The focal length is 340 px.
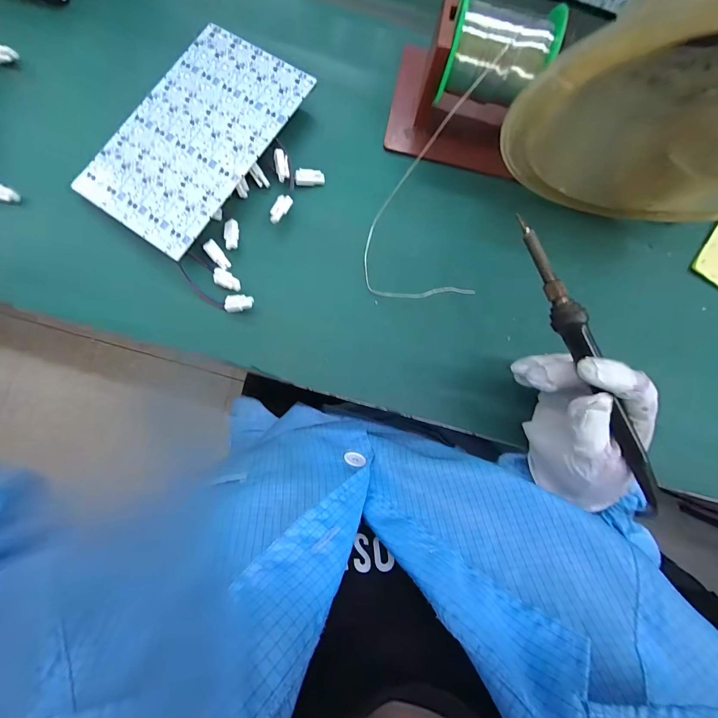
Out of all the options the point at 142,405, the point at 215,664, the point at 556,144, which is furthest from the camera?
the point at 142,405

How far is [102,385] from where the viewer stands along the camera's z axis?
997 millimetres

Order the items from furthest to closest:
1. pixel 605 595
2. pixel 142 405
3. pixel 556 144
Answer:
pixel 142 405, pixel 556 144, pixel 605 595

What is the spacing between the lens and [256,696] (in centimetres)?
12.8

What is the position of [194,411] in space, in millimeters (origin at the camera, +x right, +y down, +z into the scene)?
(-440, 141, 901)

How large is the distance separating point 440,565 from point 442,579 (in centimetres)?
1.1

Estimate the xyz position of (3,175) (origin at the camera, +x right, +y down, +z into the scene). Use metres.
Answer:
(-0.318, -0.164, 0.302)

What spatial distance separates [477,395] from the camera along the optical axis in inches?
11.91

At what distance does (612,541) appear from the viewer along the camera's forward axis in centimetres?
22.0

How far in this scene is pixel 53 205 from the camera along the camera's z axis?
1.067ft

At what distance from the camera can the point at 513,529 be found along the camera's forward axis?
236 millimetres

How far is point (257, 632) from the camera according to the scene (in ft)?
0.470

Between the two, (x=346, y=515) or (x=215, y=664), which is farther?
(x=346, y=515)

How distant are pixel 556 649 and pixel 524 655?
1.6 cm

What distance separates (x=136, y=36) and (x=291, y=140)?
194mm

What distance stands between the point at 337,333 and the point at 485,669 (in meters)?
0.268

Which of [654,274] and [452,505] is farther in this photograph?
[654,274]

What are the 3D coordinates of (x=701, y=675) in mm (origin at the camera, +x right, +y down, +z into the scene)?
(180, 167, 177)

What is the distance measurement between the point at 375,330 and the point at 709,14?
0.856 ft

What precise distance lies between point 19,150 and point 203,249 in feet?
0.665

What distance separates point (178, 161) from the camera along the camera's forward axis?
283 millimetres

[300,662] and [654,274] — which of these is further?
[654,274]

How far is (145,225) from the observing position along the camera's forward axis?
27.4cm
